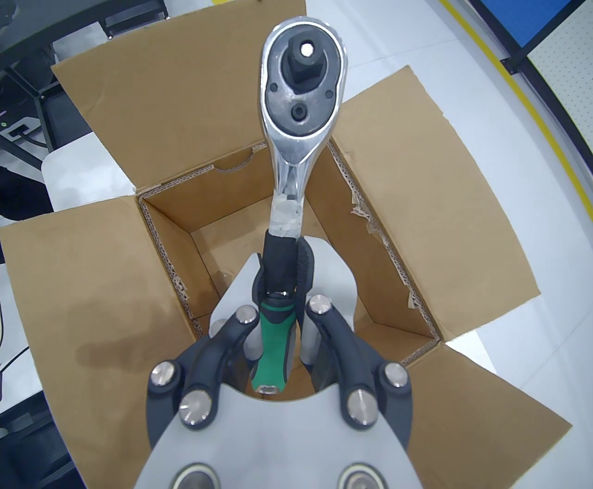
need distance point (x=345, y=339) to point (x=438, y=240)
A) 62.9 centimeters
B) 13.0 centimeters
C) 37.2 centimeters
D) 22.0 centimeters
D
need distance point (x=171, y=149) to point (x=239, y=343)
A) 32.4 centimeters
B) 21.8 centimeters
B
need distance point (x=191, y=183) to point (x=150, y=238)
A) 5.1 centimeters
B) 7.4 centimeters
B
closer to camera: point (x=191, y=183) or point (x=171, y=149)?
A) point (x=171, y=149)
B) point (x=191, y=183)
A
